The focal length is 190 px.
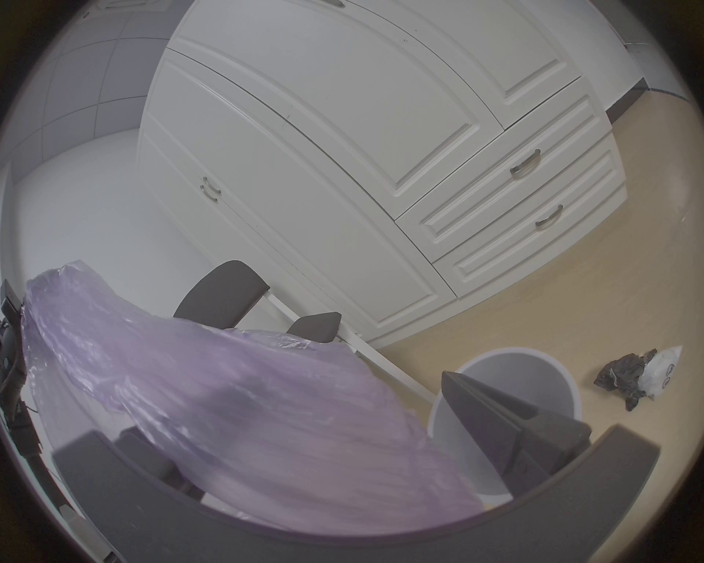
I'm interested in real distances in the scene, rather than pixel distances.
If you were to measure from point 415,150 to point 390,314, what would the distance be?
1.913ft

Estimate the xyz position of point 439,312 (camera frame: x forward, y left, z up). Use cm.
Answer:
(69.7, -34.3, -11.5)

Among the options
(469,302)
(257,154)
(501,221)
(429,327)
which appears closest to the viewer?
(501,221)

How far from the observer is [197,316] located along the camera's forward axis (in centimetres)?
53.4

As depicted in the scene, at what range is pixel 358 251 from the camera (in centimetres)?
63.1

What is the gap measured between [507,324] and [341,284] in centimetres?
59.3

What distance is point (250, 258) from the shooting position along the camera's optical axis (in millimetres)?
777

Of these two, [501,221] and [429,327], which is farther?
[429,327]

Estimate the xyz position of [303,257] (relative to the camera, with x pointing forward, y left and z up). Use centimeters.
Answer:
(70.1, 18.4, 9.3)

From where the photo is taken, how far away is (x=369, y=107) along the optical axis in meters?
0.376

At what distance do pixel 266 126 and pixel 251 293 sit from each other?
553 mm

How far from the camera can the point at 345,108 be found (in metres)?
0.387

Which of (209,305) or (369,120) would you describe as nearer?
(369,120)

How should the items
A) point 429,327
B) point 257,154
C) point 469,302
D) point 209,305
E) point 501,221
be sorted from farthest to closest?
point 429,327, point 469,302, point 209,305, point 257,154, point 501,221

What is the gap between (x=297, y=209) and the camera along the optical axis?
59.1 centimetres

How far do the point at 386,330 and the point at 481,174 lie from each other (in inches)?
26.58

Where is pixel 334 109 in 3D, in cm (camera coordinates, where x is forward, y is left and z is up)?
(39.3, 4.5, 45.8)

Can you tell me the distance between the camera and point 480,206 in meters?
0.445

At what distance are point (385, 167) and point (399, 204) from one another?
0.360 ft

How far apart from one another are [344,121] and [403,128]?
6.16 inches

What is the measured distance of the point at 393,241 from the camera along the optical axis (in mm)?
578

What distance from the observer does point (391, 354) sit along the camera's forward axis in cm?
83.7

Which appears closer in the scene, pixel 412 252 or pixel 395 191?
pixel 395 191
